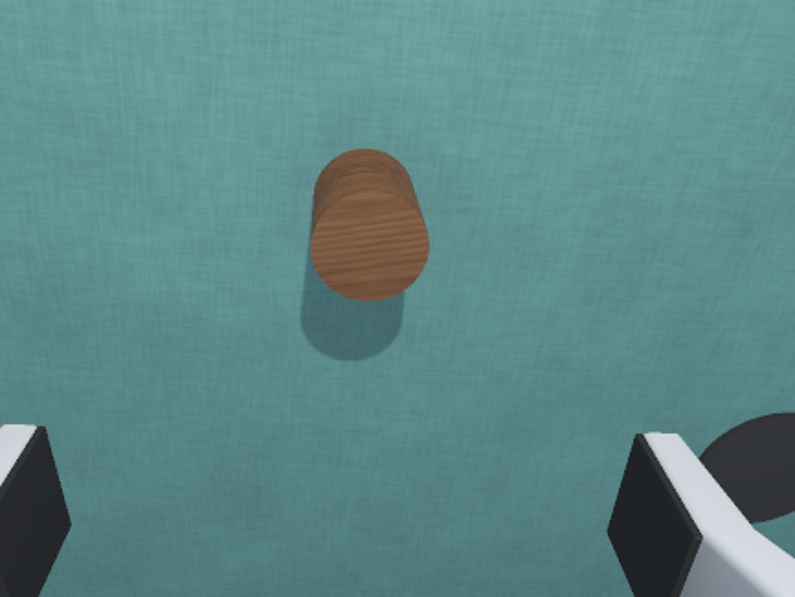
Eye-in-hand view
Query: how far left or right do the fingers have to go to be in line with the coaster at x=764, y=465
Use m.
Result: right by 0.264
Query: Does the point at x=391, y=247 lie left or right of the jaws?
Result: right
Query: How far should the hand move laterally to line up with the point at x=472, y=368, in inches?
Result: right by 2.9
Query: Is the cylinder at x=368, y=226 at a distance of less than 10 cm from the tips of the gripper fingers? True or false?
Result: false
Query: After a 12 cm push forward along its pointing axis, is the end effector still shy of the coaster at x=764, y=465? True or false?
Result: true
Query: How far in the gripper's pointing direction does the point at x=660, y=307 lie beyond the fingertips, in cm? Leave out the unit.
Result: 24.2
